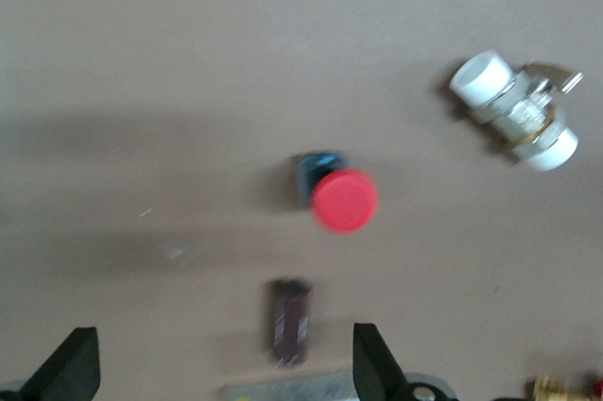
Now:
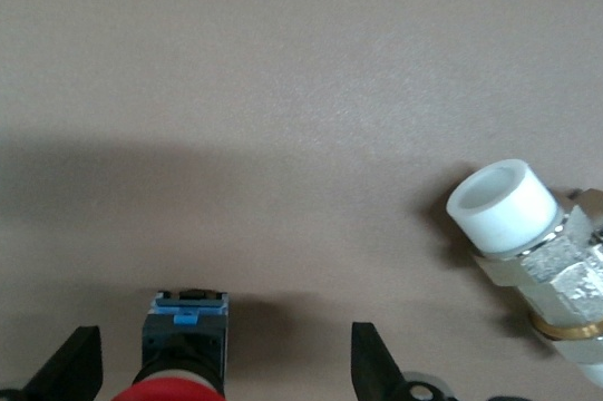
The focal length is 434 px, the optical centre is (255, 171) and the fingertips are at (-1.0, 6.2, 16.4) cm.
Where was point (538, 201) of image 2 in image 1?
[500, 72]
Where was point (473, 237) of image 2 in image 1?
[464, 99]
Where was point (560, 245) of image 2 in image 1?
[511, 94]
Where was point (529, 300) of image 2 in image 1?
[498, 129]
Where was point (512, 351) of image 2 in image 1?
[493, 164]
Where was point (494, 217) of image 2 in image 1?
[475, 86]
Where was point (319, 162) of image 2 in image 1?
[376, 71]
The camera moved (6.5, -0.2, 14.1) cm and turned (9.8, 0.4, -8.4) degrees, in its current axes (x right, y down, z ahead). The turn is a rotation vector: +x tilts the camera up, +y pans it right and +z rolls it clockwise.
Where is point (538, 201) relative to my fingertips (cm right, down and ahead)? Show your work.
Match in image 1: (500, 72)
Lens distortion: small
Without the rotation = (500, 72) rotated by (-9.8, -0.4, 8.4) degrees = (498, 183)
Parallax in x = 498 − 538 = -40 px
Pixels from centre = 498 − 255 = 243 px
Depth = (focal length × move right − pixels from centre × move ahead) / parallax = (434 × 6.5 − 243 × 14.1) / (-40) = (2821 − 3426.3) / (-40) = -605.3 / (-40) = 15.1 cm
Right of the camera ≈ 10.0 cm
Down from the camera ≈ 1.0 cm
Offset = (right, down, depth) − fingertips = (10.0, 1.0, 15.1) − (-1.0, 6.2, 16.4) = (11.0, -5.2, -1.3) cm
Between the fingers? no
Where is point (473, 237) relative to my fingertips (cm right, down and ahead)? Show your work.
Match in image 1: (464, 99)
Lens distortion: small
Without the rotation = (464, 99) rotated by (-9.8, -0.4, 8.4) degrees = (461, 204)
Parallax in y = 204 − 237 = -33 px
Pixels from centre = 204 − 171 = 33 px
Depth = (focal length × move down − pixels from centre × move ahead) / parallax = (434 × (-0.2) − 33 × 14.1) / (-33) = (-86.8 − 465.3) / (-33) = -552.1 / (-33) = 16.7 cm
Right of the camera = (x − centre x) × depth / focal length = (473 − 255) × 16.7 / 434 = 8.4 cm
Down from the camera = (y − centre y) × depth / focal length = (237 − 171) × 16.7 / 434 = 2.5 cm
Offset = (right, down, depth) − fingertips = (8.4, 2.5, 16.7) − (-1.0, 6.2, 16.4) = (9.4, -3.7, 0.3) cm
Between the fingers? no
